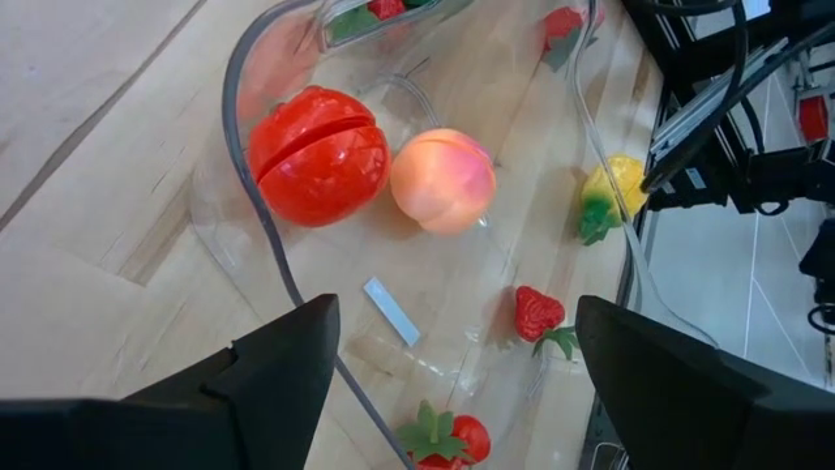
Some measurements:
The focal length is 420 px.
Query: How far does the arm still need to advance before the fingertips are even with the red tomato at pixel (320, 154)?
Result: 55 mm
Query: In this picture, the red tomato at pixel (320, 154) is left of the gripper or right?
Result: Left
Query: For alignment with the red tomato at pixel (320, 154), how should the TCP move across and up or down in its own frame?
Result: Left by 46 mm; up by 32 mm
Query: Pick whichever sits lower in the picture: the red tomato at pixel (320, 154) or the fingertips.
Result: The fingertips
